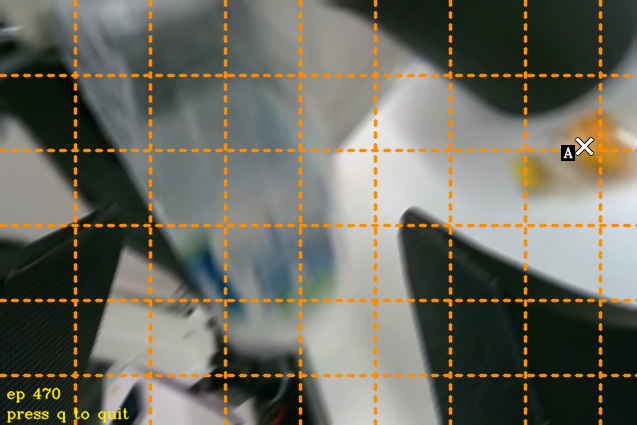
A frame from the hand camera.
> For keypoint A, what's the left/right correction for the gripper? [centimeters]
28.9cm right.
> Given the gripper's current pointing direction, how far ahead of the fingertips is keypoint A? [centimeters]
20.6cm.
